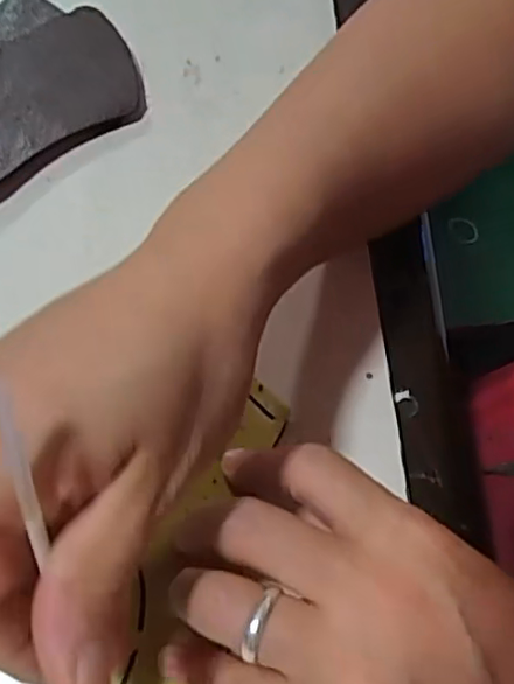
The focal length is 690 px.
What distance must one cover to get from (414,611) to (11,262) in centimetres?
21.7

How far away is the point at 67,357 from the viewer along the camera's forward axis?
16.8cm

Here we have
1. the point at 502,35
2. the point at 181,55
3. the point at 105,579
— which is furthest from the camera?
the point at 181,55

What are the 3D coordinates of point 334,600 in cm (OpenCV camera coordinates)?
(2.1, 7.0, 18.3)

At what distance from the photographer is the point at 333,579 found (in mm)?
187

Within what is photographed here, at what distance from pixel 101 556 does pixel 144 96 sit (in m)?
0.25

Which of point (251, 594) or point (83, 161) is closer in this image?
point (251, 594)

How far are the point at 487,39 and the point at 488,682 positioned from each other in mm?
217

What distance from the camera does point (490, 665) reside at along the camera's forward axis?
17.6 cm

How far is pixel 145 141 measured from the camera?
337mm

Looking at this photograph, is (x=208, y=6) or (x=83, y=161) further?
(x=208, y=6)

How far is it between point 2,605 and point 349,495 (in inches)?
4.11

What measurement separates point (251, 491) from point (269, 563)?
0.05m

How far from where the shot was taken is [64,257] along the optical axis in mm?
307

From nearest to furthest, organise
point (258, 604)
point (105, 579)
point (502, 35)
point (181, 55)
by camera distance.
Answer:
point (105, 579)
point (258, 604)
point (502, 35)
point (181, 55)

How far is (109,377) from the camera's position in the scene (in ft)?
0.52

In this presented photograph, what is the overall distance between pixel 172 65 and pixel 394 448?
22.1cm

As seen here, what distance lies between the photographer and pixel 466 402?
14.65 inches

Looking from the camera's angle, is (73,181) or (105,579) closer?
(105,579)

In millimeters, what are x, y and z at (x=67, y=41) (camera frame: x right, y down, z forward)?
(-95, -149, 355)

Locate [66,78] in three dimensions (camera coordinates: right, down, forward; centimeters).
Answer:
(-9.3, -12.7, 34.5)

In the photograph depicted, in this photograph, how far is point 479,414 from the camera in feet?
1.19

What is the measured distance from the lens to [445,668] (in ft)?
0.57
